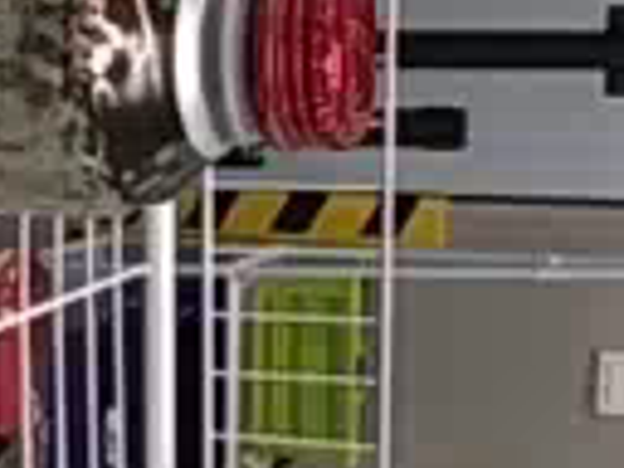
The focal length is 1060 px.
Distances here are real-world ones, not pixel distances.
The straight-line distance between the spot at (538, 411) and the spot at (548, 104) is 0.61 m.
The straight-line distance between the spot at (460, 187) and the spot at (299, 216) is 0.34 m.
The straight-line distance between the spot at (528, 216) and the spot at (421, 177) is 0.23 m.
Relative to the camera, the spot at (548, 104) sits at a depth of 1.97 m.
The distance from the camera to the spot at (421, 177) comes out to 2.07 m.
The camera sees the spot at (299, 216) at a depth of 2.18 m.
